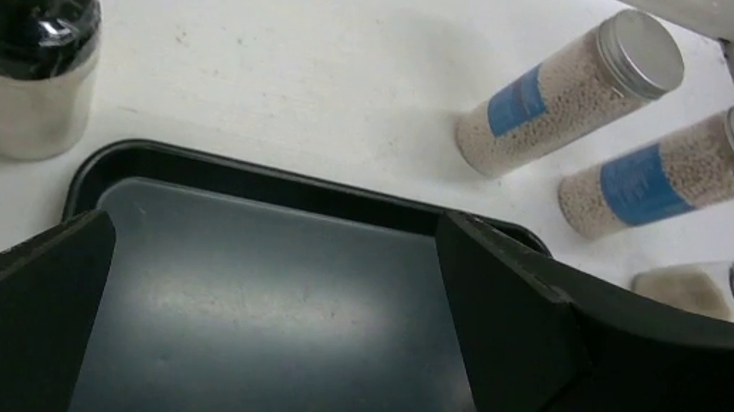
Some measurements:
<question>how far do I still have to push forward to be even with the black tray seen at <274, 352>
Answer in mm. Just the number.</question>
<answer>38</answer>
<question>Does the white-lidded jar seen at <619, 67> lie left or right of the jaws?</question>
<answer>right</answer>
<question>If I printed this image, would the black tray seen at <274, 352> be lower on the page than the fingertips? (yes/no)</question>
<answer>Yes.</answer>
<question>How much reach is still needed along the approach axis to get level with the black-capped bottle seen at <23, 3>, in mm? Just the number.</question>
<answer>102</answer>
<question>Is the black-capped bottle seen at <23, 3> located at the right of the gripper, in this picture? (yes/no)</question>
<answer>No.</answer>
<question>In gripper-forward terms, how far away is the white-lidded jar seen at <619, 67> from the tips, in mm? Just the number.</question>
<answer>166</answer>
